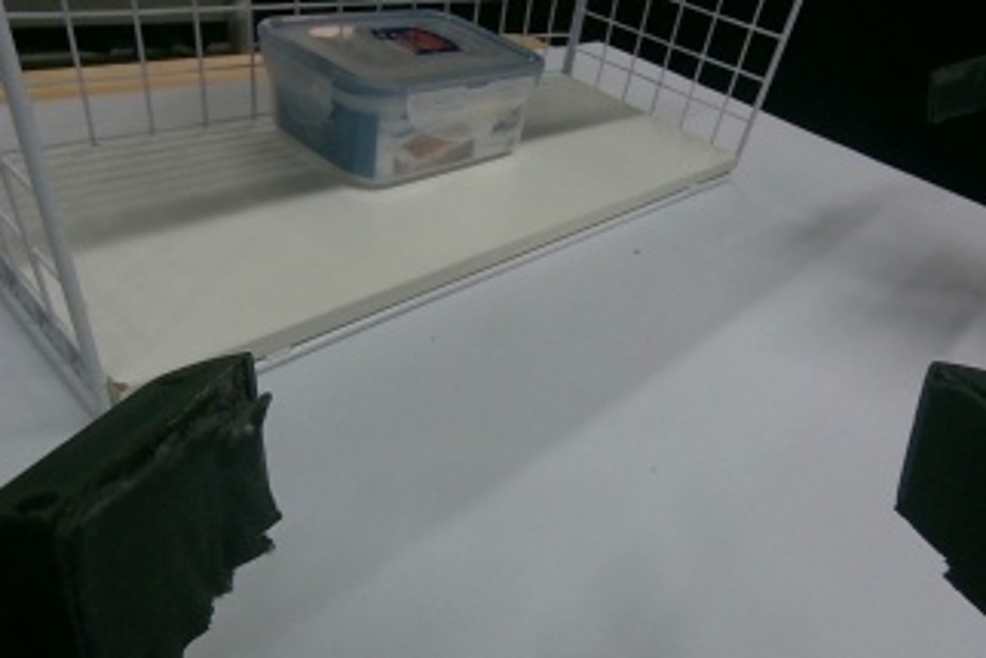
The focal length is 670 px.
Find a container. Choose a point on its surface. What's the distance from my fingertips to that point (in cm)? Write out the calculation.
Where the fingertips would meet: pixel (577, 405), depth ~ 11.4 cm
Container: pixel (405, 87), depth ~ 28.2 cm
Ahead = object depth - fingertip depth = 28.2 - 11.4 = 16.8 cm
Right of the fingertips ~ -5.9 cm
Down from the fingertips ~ -12.4 cm
Distance = sqrt(ahead**2 + right**2 + down**2) = sqrt(16.8**2 + (-5.9)**2 + (-12.4)**2) = 21.7 cm
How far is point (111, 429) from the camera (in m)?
0.068
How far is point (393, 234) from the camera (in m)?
0.286
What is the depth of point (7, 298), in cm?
23.2
